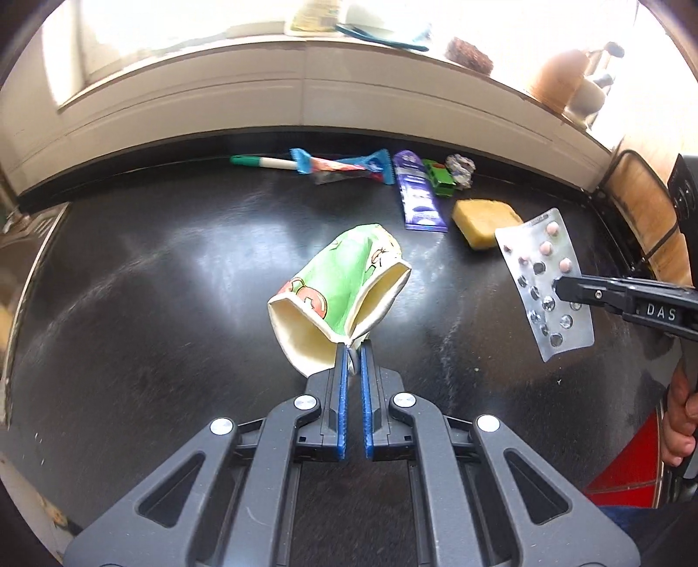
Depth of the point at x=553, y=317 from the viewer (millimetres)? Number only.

160

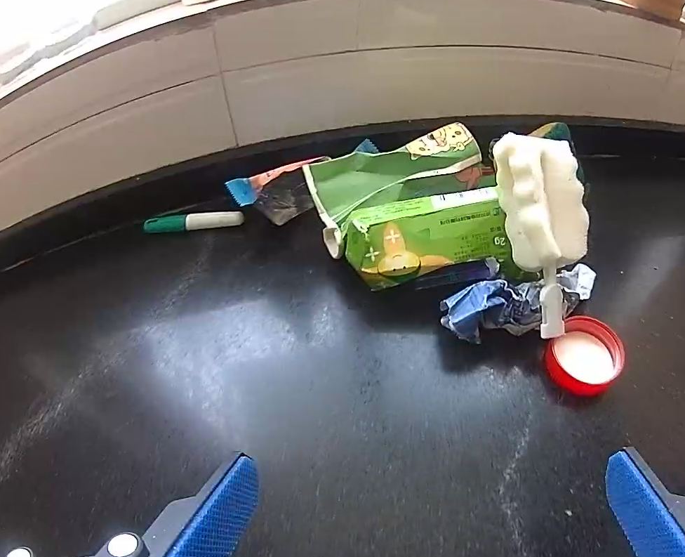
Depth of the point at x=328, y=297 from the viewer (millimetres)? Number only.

299

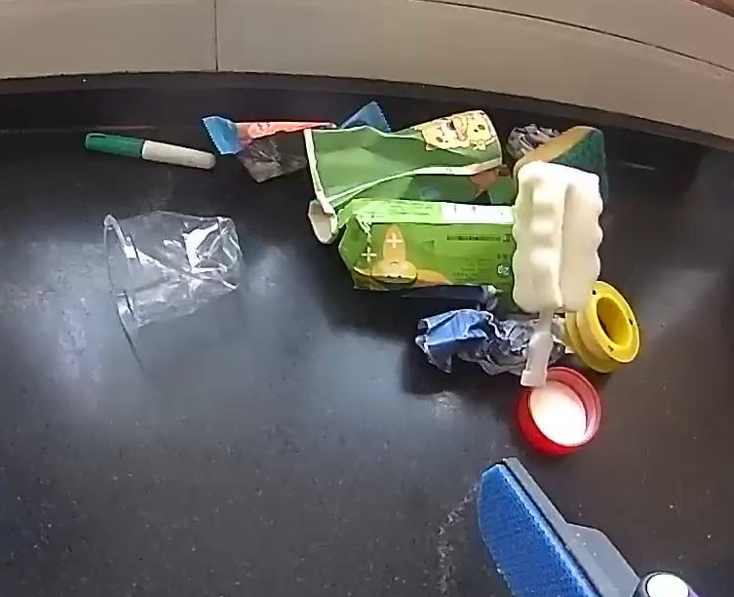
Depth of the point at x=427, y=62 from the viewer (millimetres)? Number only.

421

